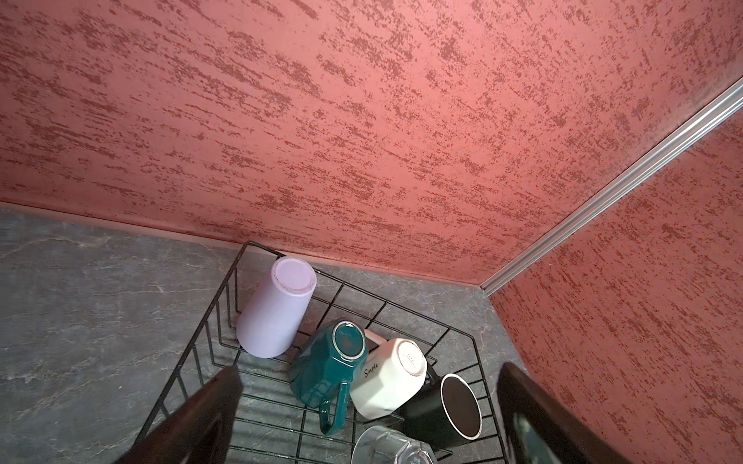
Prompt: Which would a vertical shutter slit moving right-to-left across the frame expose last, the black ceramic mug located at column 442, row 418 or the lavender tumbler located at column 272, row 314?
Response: the lavender tumbler

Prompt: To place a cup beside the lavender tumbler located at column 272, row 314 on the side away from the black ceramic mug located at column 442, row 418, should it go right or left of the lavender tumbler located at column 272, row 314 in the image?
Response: left

